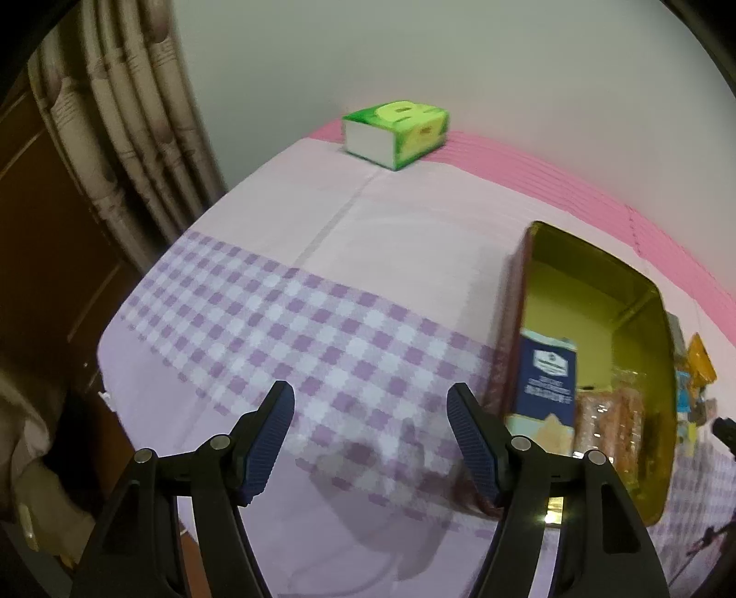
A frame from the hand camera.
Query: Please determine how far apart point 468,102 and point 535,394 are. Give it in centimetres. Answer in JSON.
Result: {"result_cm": 45.3}
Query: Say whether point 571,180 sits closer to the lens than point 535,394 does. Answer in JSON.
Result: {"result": false}
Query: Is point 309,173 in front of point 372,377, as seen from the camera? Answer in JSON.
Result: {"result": false}
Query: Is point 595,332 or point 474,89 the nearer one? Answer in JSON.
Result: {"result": "point 595,332"}
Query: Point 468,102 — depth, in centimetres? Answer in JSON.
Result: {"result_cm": 35.5}
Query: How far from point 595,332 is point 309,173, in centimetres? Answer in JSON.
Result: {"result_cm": 37.3}
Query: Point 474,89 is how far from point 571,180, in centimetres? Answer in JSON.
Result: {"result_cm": 21.6}
